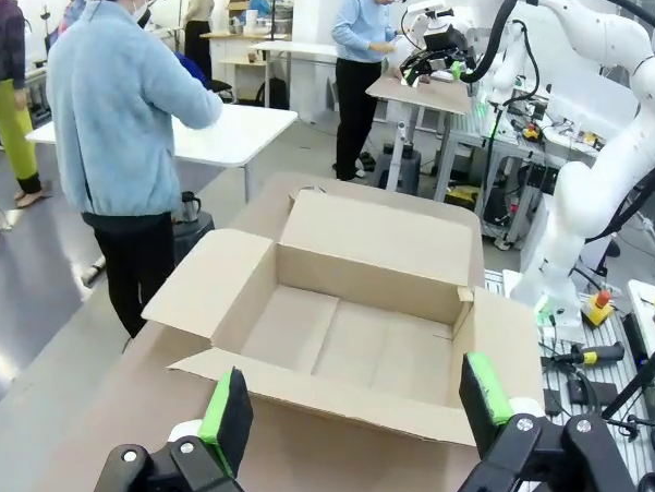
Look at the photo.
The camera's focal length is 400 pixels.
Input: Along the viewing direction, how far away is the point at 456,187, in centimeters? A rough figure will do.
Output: around 281 centimeters
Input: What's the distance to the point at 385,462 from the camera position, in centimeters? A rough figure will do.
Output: around 49 centimeters
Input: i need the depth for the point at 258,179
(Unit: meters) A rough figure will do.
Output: around 3.01 meters
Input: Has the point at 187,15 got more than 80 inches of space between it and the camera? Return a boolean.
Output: true
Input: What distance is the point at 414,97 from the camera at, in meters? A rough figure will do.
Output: around 2.09 meters
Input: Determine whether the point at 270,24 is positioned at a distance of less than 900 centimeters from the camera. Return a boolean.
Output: true
